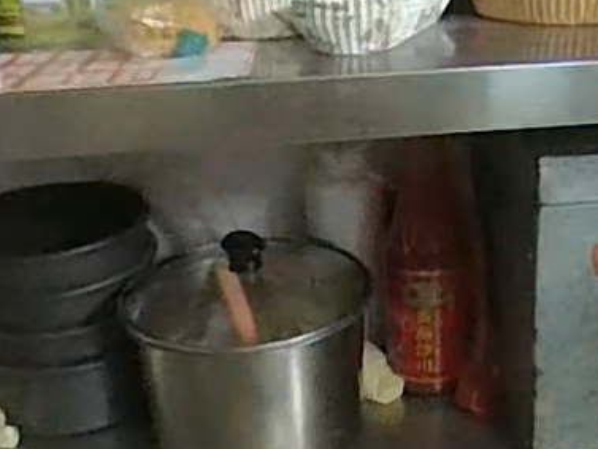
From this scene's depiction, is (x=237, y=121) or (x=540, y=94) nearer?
(x=540, y=94)

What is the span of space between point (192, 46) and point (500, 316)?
1.108 ft

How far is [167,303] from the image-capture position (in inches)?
31.27

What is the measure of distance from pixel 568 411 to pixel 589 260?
0.403 feet

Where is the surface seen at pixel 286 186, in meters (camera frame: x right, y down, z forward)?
(-0.011, -0.035, 0.848)

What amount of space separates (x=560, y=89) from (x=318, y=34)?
0.150 meters

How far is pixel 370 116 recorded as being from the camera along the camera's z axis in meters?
0.540

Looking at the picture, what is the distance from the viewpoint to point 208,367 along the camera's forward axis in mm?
695

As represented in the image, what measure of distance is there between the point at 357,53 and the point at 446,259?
9.68 inches

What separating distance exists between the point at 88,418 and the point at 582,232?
430mm

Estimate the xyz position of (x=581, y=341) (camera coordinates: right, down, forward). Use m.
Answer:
(0.202, 0.084, 0.635)

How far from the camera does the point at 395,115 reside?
54.4 centimetres

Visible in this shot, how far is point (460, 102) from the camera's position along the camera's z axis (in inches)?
21.44

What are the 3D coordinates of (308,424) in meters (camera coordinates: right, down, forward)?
(0.008, 0.155, 0.708)

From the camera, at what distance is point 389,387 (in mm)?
771

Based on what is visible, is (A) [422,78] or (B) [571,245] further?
(B) [571,245]

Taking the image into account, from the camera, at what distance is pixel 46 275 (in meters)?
0.721

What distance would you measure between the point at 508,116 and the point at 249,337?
1.045ft

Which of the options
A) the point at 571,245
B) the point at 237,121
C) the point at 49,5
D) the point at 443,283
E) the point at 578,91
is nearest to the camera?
the point at 578,91

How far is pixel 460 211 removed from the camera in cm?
74.4

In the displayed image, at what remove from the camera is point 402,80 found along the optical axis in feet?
1.773

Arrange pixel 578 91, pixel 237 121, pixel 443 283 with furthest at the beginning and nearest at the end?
pixel 237 121 → pixel 443 283 → pixel 578 91

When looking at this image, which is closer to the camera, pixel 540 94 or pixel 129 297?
pixel 540 94
